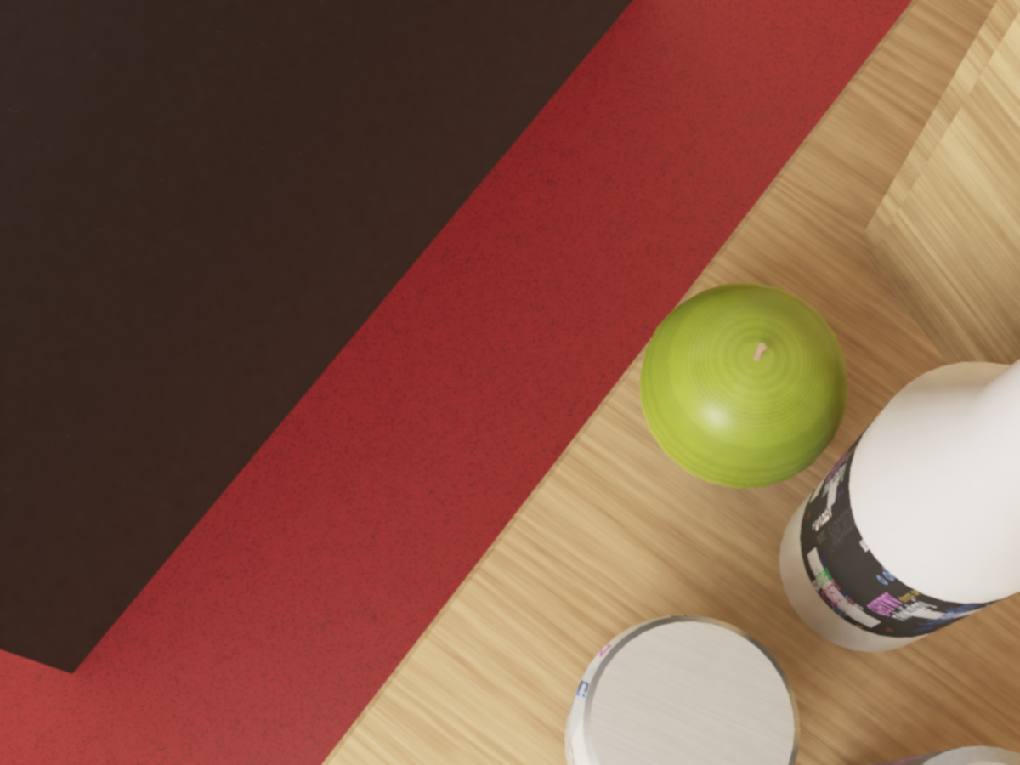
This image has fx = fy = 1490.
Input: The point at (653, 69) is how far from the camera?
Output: Depth: 155.2 cm.
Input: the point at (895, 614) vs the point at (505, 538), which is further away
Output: Looks like the point at (505, 538).
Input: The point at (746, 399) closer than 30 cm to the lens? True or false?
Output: false
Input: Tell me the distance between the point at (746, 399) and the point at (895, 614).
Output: Looks like 8.1 cm.
